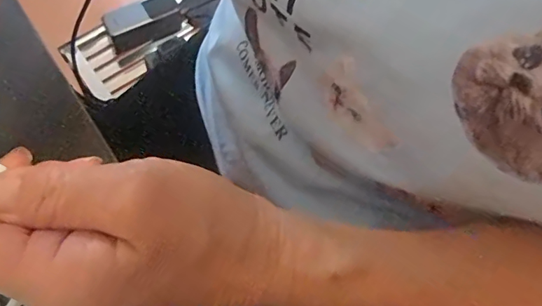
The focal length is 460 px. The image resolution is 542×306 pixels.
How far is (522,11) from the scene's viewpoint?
156mm

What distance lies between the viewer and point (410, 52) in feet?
0.596

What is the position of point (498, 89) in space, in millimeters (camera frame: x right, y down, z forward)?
(72, -20, 165)

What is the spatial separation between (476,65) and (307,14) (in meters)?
0.078

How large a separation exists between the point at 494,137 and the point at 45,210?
15.4 centimetres

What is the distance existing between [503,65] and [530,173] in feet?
0.128

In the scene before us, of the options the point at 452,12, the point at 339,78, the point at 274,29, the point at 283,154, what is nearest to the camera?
the point at 452,12

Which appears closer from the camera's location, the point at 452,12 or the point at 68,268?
the point at 68,268

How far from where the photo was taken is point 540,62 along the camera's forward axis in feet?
0.510

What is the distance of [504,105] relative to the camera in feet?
0.545

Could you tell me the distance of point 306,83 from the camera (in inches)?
10.11

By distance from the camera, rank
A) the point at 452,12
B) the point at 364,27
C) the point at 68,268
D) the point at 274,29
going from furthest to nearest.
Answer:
the point at 274,29 → the point at 364,27 → the point at 452,12 → the point at 68,268

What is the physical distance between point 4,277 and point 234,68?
224 mm

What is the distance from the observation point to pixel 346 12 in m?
0.196

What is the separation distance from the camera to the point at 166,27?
0.805m

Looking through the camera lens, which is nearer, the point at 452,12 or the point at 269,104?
the point at 452,12

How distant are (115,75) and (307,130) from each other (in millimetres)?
591

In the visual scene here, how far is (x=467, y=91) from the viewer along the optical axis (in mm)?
172

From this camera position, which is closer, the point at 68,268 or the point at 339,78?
the point at 68,268

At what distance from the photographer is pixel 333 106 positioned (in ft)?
0.810

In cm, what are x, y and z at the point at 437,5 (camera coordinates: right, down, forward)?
(5.5, -5.0, 17.0)

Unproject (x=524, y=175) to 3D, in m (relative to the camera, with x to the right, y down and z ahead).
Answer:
(0.085, 0.008, 0.175)

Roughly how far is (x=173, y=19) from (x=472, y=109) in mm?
714
